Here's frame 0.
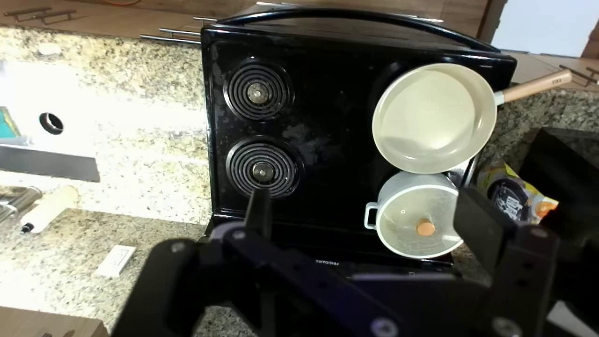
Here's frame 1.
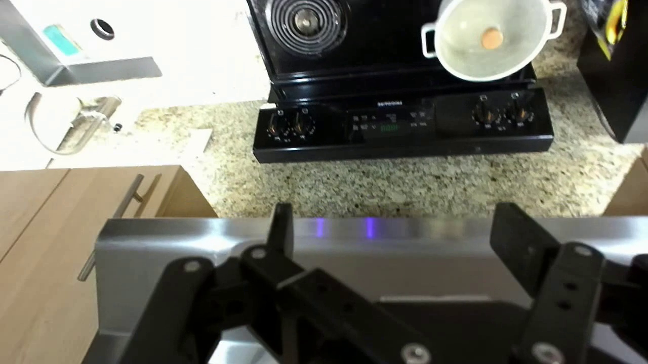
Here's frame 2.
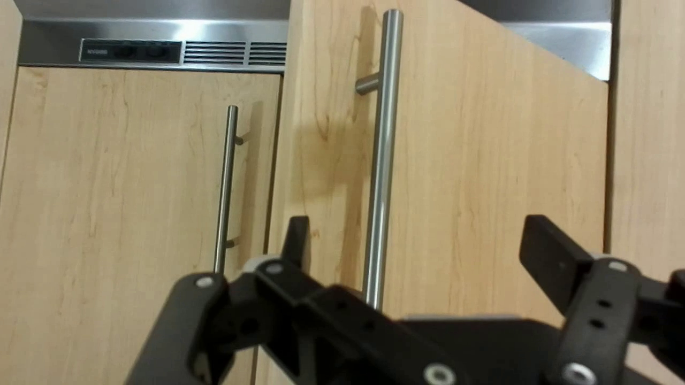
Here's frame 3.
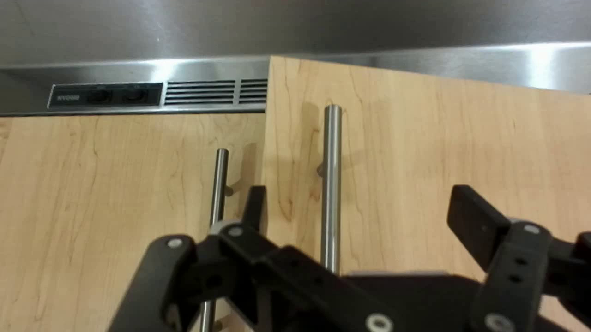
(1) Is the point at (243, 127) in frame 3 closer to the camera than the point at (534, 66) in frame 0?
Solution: Yes.
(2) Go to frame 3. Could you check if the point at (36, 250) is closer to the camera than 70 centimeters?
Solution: Yes.
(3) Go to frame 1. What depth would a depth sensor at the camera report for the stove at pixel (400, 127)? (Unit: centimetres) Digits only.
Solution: 95.7
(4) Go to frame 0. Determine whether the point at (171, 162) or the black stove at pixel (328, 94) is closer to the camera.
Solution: black stove at pixel (328, 94)
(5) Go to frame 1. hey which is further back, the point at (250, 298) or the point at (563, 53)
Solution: point at (563, 53)
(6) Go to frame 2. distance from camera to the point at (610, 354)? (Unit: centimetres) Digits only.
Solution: 7.5
